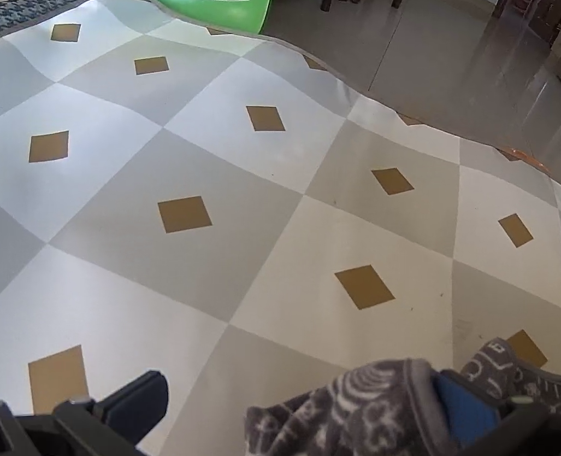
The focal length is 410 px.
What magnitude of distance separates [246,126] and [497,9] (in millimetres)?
4200

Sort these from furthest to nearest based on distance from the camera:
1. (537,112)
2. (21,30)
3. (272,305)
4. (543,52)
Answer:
(543,52) > (537,112) > (21,30) > (272,305)

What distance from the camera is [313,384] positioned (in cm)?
24.9

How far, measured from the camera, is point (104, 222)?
32.9 centimetres

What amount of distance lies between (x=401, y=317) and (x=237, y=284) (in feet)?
0.45

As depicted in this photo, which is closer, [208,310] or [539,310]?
[208,310]

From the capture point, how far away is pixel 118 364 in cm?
23.9

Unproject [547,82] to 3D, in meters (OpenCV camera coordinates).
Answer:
(1.664, -0.987, 2.070)

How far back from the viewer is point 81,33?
1.658 ft

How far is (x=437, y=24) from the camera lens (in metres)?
2.15

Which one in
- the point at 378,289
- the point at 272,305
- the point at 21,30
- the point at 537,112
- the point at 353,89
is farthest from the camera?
the point at 537,112

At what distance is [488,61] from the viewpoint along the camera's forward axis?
194.0 centimetres

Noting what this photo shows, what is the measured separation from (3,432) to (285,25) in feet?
5.38

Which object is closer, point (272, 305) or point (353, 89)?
point (272, 305)

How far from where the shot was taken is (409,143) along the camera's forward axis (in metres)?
0.55

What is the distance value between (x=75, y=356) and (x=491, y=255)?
1.364ft

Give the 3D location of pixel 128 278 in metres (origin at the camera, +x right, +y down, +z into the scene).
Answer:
(-0.116, 0.036, 0.293)

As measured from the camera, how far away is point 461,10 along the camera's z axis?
278.2 cm

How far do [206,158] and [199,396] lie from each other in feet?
0.84

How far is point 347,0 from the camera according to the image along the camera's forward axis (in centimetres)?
195.5

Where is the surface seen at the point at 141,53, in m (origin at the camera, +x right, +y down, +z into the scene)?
(-0.193, -0.247, 0.508)

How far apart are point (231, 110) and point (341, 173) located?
0.489ft

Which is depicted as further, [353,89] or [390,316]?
[353,89]
